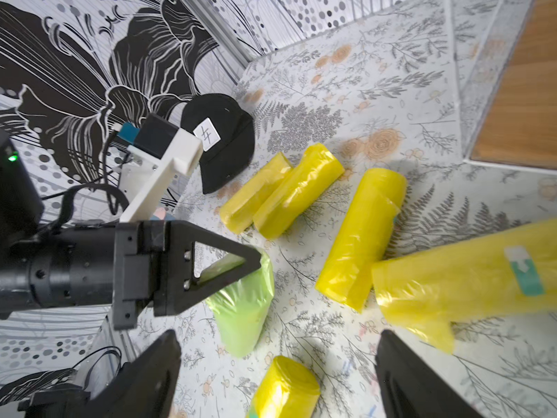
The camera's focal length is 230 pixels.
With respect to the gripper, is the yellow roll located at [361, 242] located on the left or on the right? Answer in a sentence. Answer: Relative to the end effector, the yellow roll located at [361, 242] falls on the right.
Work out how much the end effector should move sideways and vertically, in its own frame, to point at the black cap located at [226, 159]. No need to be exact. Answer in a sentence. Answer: To center the black cap located at [226, 159] on the tool axis, the gripper moves 11 centimeters left and 4 centimeters down.
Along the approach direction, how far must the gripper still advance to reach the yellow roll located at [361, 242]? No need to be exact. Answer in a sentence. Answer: Moving straight along its axis, the tool tip reaches the level of the yellow roll located at [361, 242] after 12 centimeters.
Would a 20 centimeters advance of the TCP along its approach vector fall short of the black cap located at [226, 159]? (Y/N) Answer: Y.
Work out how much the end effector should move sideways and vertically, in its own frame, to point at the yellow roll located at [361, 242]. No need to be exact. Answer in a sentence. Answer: The in-plane displacement from the gripper axis to the yellow roll located at [361, 242] amounts to 8 centimeters right and 4 centimeters down.
